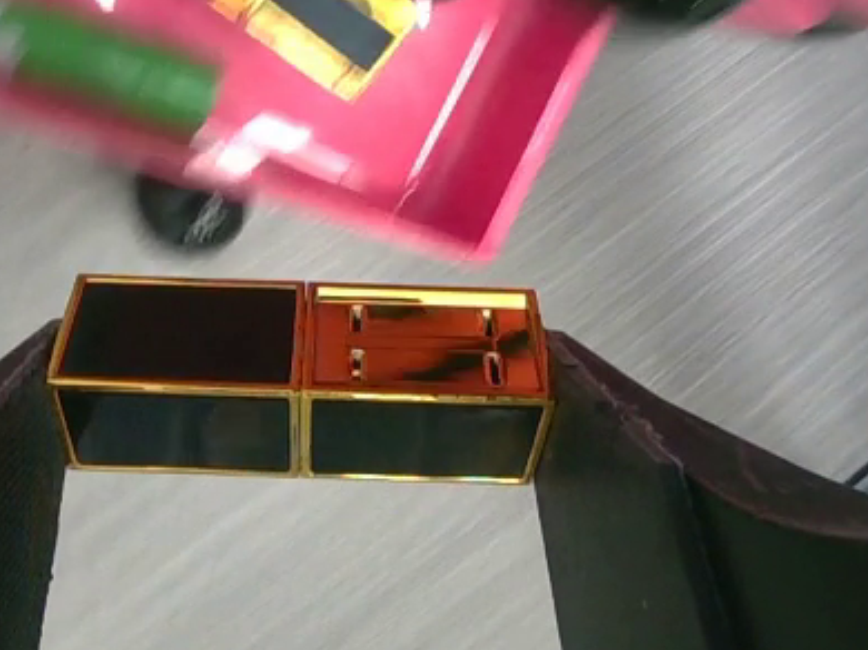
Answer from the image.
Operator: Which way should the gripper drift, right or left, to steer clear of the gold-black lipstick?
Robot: right
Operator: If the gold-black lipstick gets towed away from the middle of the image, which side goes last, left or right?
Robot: right
